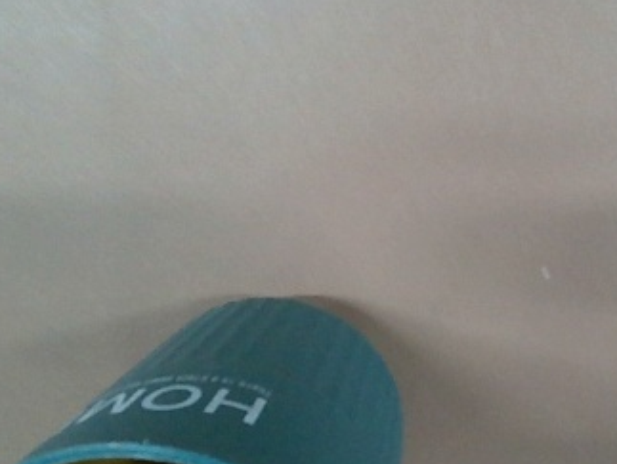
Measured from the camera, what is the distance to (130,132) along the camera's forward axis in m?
0.226

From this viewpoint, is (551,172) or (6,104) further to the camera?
(6,104)

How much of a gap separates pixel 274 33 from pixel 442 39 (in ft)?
0.152

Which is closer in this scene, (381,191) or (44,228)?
(381,191)

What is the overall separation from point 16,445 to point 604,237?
19.9cm

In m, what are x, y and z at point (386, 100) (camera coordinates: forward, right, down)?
(0.210, 0.022, -0.037)

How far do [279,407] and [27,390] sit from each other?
13.0cm

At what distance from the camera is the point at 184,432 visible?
13.2cm

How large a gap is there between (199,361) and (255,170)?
7.4cm

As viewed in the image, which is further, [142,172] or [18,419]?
[18,419]

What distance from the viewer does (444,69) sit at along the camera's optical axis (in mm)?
205

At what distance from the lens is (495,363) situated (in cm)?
21.7

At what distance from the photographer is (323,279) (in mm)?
223

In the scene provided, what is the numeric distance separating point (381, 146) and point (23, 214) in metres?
0.109

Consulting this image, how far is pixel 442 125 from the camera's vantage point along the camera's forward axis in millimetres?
208

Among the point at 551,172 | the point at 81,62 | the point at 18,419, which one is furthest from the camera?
the point at 18,419

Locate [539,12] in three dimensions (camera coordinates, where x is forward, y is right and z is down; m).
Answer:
(0.197, 0.062, -0.059)

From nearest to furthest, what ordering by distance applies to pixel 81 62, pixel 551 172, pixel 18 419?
1. pixel 551 172
2. pixel 81 62
3. pixel 18 419

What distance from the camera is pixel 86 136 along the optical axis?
0.752ft

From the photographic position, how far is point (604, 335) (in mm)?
209

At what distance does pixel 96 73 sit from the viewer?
0.738ft

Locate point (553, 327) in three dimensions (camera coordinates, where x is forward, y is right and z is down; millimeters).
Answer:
(211, 73, 28)

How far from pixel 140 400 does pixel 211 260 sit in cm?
8.7
